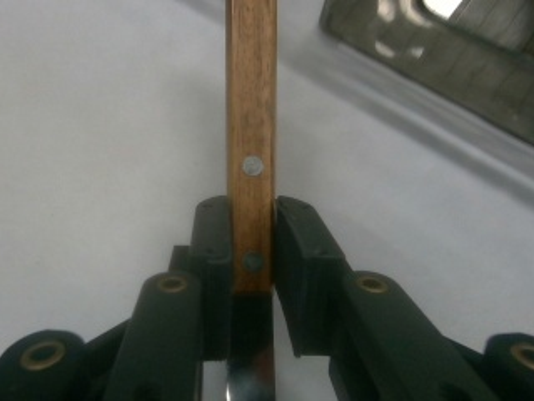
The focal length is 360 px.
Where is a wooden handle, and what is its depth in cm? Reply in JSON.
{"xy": [251, 44], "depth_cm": 8.6}
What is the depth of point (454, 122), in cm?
14.8
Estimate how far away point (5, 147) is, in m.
0.150
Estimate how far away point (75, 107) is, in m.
0.157
